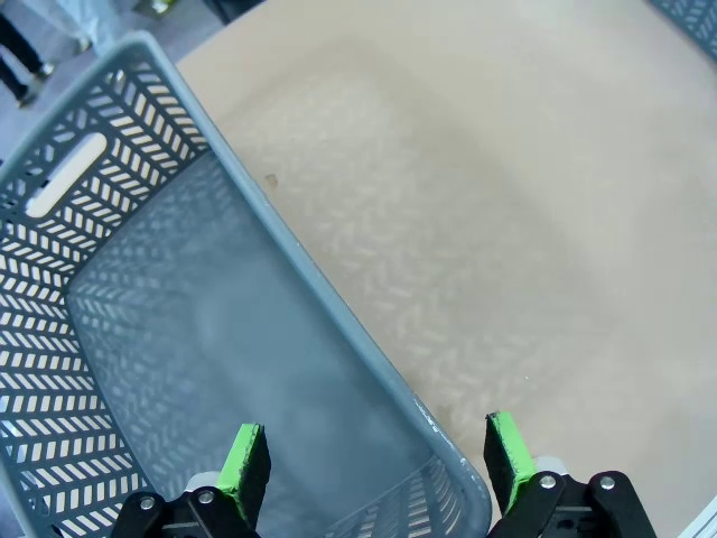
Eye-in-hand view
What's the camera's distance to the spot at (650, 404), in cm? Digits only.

21.0

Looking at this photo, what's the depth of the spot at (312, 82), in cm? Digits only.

30.4

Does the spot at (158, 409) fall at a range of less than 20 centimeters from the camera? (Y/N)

N

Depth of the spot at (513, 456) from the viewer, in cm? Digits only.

9.1

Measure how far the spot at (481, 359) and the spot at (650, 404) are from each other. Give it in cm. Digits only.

12.7

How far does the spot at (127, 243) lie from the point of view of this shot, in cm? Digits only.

29.9

